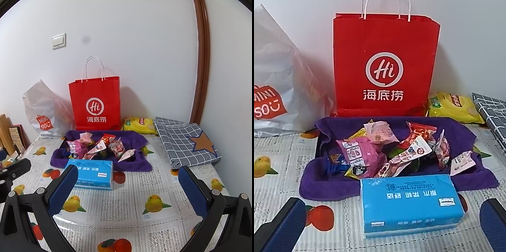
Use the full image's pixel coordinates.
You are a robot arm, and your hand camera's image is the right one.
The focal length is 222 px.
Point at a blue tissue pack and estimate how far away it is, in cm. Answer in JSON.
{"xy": [410, 206], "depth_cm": 31.3}
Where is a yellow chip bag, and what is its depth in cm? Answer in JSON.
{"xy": [451, 106], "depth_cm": 60.0}
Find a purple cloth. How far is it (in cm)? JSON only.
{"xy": [332, 183], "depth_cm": 36.1}
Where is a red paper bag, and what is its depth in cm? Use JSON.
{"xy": [384, 66], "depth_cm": 47.2}
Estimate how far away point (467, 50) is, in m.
0.613
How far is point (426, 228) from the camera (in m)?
0.325
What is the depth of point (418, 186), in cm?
34.2
